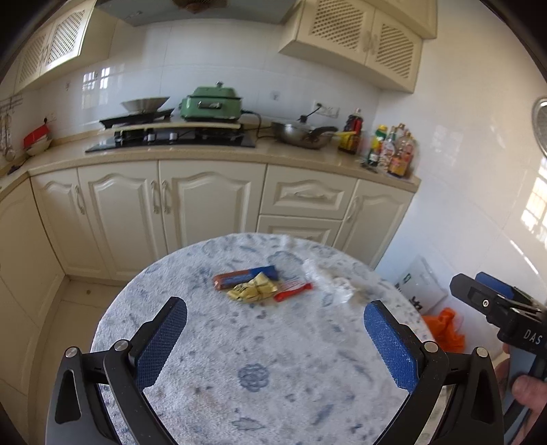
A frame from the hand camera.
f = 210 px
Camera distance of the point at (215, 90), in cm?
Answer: approx. 66.9 centimetres
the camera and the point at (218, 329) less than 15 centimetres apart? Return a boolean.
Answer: false
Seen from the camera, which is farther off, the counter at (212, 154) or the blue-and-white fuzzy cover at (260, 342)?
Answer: the counter
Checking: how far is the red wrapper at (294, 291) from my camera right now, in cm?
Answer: approx. 35.0 centimetres
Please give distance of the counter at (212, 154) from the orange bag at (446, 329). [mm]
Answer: approx. 1201 millimetres
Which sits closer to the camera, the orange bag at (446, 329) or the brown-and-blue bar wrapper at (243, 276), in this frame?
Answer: the brown-and-blue bar wrapper
